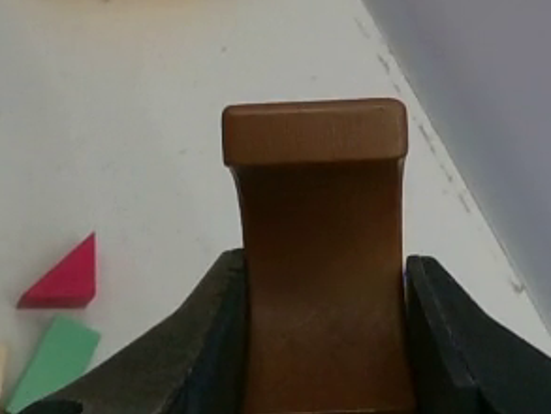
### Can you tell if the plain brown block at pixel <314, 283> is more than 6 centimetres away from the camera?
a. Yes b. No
a. Yes

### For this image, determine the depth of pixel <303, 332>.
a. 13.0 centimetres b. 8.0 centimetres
a. 13.0 centimetres

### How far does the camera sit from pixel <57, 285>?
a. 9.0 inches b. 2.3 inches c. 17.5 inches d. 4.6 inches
c. 17.5 inches

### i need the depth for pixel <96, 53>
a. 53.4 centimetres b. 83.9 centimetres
a. 53.4 centimetres

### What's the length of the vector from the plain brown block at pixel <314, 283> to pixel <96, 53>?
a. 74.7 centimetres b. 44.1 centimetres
b. 44.1 centimetres

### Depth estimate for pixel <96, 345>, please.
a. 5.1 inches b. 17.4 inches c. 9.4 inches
b. 17.4 inches

